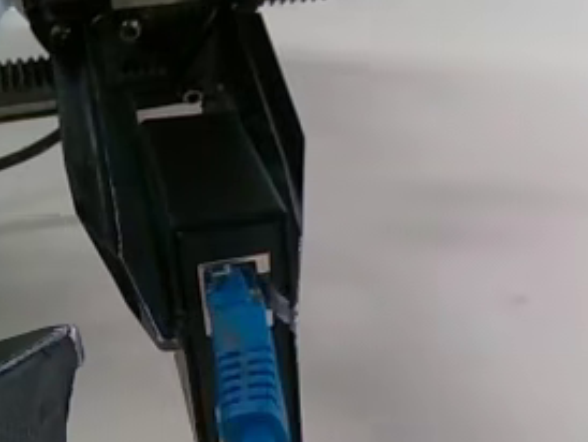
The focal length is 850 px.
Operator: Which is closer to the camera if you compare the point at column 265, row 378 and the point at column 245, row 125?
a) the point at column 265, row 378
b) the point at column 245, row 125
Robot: a
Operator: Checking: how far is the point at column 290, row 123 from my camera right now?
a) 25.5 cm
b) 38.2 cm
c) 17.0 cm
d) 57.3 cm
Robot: c
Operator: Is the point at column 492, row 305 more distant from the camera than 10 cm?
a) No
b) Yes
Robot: b
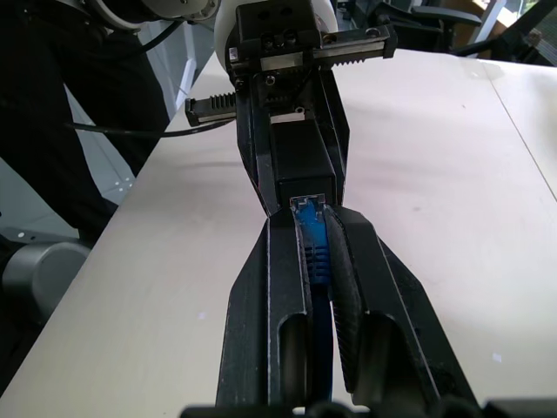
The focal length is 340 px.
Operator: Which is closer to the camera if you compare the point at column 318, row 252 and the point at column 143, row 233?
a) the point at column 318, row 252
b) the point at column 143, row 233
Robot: a
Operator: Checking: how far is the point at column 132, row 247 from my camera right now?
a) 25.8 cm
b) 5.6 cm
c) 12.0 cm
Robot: a
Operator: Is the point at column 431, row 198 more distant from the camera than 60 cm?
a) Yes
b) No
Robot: b
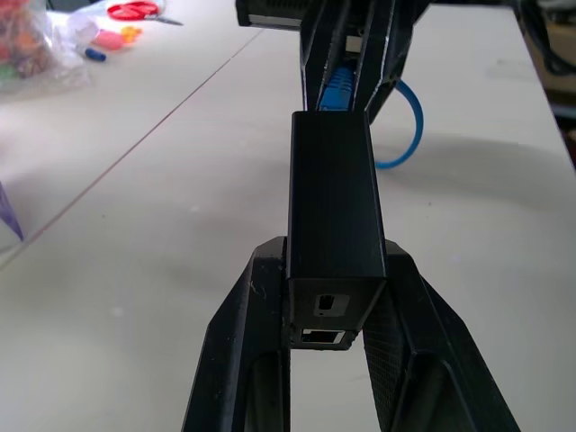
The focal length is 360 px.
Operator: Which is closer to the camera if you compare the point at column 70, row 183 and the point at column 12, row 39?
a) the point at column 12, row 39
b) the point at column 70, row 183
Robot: b
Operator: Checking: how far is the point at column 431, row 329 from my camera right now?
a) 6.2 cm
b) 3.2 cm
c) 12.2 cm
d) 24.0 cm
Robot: a
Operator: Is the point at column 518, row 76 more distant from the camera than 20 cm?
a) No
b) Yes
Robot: b
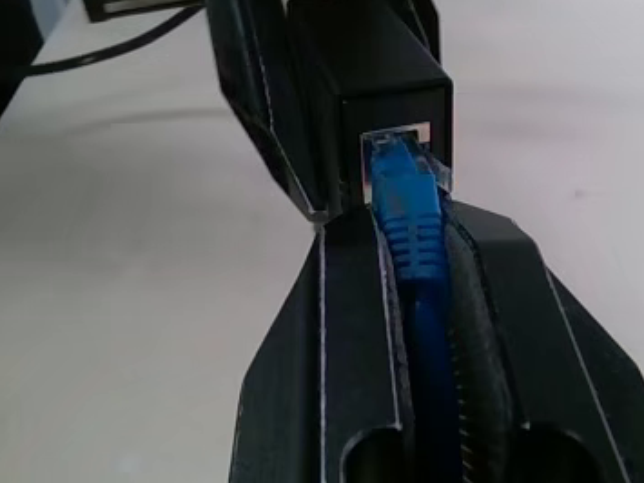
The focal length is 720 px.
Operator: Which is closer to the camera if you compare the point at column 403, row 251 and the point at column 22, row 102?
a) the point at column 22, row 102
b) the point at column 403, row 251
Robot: b
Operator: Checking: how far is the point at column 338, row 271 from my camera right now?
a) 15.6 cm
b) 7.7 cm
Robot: b
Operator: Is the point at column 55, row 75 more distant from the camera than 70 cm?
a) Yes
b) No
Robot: b
